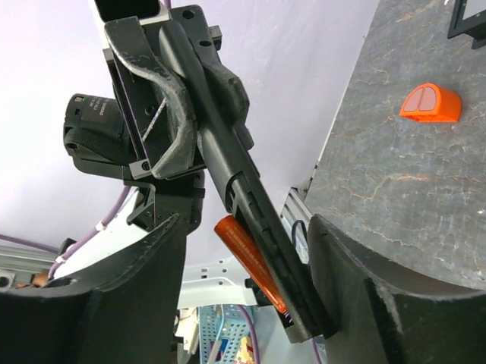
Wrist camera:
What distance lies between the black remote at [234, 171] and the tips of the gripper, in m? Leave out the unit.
0.035
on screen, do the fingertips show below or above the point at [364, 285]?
Above.
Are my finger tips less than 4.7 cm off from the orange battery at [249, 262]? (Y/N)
Y.
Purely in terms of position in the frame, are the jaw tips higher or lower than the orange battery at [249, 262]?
Higher.
